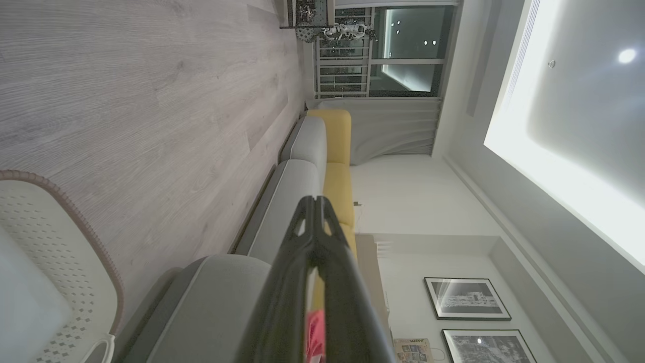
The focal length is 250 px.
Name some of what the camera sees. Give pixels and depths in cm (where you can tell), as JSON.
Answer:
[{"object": "clothing", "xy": [315, 333]}, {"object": "yellow cushion", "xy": [337, 166], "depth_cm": 316.9}, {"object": "basket", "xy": [56, 237], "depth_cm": 32.9}]

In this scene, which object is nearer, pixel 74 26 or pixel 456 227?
pixel 74 26

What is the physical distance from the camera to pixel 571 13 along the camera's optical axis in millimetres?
2283

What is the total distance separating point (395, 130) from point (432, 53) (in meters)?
1.327

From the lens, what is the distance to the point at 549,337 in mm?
1831

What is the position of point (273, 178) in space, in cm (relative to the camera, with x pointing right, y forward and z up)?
(-32.8, 171.4, -3.6)

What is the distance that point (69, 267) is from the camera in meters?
0.357

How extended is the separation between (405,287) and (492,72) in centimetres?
312.9

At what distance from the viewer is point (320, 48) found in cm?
374.2

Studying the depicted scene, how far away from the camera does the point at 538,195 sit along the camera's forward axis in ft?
8.225

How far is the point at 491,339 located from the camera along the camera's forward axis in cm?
189.1

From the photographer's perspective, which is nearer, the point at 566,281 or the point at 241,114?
the point at 241,114

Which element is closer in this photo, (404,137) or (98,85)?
(98,85)

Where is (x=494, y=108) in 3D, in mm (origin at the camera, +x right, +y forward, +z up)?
(2332, 3233, 869)

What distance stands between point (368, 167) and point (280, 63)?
7.302 feet

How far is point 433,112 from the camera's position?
3.927m

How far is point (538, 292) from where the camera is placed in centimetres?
199.6

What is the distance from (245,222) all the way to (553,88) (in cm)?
336.4
